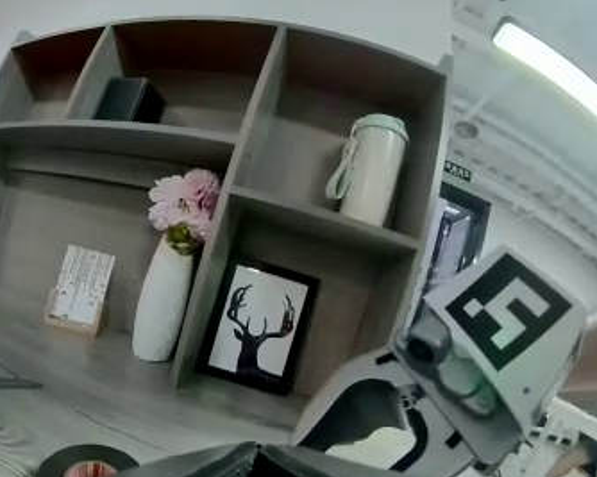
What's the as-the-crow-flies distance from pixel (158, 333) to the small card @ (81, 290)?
About 17.4 cm.

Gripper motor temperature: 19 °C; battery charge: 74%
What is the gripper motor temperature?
19 °C

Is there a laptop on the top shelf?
No

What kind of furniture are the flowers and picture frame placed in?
A grey wooden shelf unit

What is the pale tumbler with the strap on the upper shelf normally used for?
Holding drinks

